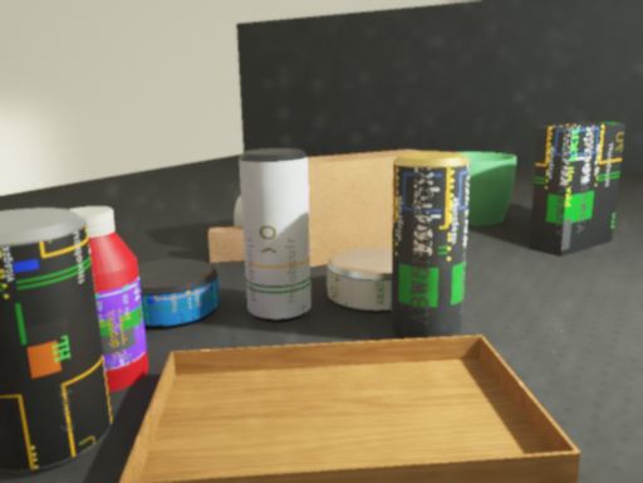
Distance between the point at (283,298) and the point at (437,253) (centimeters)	13.0 cm
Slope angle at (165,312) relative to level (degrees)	90 deg
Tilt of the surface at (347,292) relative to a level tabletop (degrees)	90 deg
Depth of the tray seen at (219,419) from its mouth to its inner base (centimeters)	1.6 cm
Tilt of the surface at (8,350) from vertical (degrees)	0 deg
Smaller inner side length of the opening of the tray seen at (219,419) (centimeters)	12.6 cm
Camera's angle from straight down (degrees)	75 deg
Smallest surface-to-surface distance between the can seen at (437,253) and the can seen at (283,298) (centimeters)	7.1 cm
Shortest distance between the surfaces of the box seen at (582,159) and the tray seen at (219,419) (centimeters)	27.7 cm
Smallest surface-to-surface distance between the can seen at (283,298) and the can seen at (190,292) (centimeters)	2.5 cm
